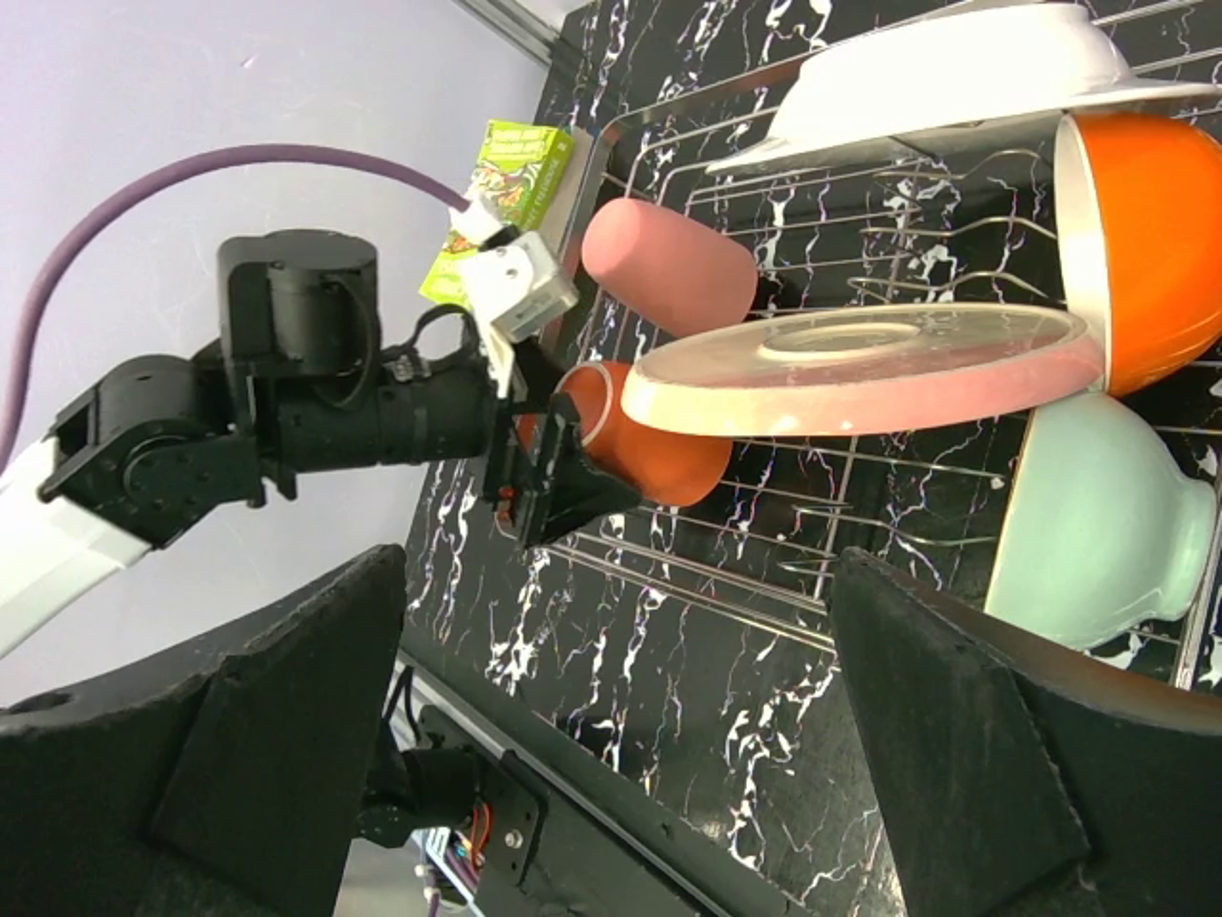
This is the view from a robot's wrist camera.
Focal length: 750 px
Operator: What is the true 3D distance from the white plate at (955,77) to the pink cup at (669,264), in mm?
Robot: 219
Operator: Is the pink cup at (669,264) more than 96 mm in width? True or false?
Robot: False
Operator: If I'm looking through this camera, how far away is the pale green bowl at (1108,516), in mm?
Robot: 250
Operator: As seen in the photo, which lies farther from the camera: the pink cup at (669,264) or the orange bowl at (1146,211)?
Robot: pink cup
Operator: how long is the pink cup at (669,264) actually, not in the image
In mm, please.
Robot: 119
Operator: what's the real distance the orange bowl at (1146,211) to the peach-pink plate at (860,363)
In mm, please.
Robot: 106
